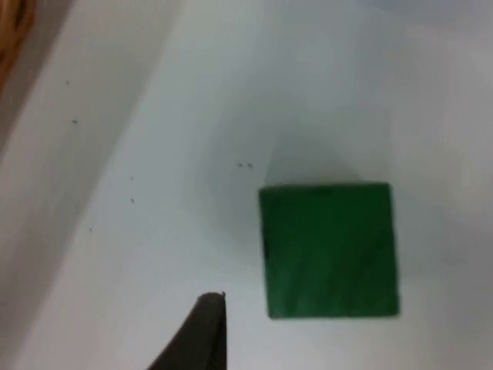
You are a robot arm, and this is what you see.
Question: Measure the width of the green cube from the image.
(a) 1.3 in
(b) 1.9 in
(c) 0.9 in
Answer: (b) 1.9 in

